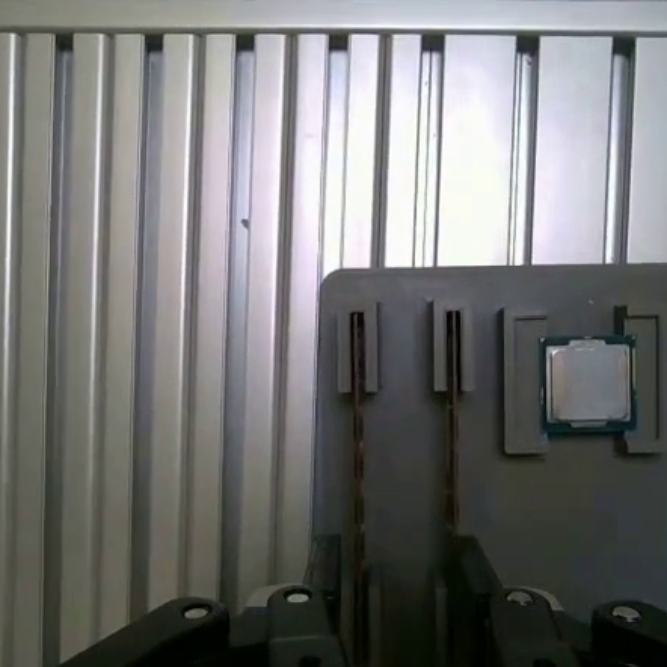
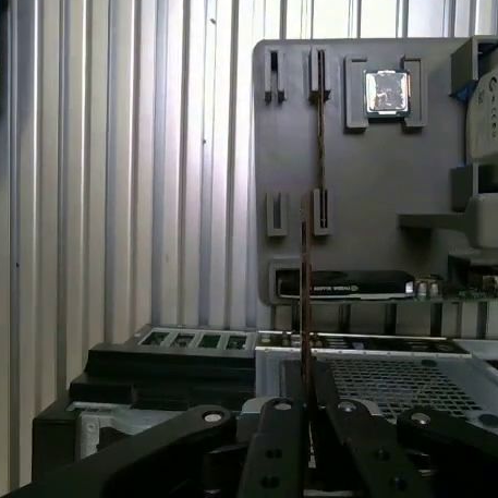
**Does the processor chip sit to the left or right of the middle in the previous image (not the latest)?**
Right

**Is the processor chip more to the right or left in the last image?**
Right

